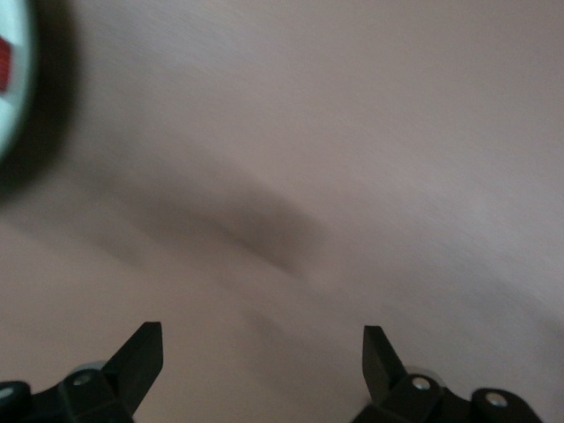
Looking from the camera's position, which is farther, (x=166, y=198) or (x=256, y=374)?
(x=256, y=374)

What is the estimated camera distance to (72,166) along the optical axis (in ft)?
0.66

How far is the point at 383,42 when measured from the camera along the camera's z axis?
0.18m

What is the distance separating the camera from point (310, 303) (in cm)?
21.7

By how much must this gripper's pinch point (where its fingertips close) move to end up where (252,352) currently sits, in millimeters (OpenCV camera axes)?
(-11, 29, 62)

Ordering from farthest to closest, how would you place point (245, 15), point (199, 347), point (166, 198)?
1. point (199, 347)
2. point (166, 198)
3. point (245, 15)

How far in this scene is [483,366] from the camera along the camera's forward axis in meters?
0.22

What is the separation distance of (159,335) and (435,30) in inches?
7.99

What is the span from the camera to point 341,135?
19.2 centimetres

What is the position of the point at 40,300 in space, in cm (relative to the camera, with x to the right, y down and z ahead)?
(-16.0, 5.6, 22.2)

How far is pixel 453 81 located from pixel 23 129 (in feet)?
0.80

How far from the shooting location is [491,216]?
200mm

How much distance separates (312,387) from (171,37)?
0.763 ft

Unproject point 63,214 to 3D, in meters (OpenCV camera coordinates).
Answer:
(-0.135, 0.000, 0.208)

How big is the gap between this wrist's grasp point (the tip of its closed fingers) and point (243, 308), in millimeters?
57

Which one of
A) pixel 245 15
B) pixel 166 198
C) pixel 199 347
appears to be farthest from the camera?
pixel 199 347

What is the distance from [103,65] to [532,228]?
10.38 inches

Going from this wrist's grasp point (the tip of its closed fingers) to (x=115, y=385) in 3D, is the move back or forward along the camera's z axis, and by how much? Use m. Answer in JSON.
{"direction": "back", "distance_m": 0.053}

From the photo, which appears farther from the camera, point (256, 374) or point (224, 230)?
point (256, 374)

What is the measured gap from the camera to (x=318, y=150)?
194 millimetres

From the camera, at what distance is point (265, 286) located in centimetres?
21.5

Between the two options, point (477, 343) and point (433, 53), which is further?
point (477, 343)

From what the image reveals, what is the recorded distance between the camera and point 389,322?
21.8cm

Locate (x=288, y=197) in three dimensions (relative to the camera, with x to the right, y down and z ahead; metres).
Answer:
(0.002, -0.010, 0.201)

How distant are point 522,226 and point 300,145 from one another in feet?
0.46

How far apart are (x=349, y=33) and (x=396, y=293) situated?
153mm

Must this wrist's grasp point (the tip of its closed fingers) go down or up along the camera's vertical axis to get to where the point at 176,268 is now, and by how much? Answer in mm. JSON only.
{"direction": "up", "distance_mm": 29}
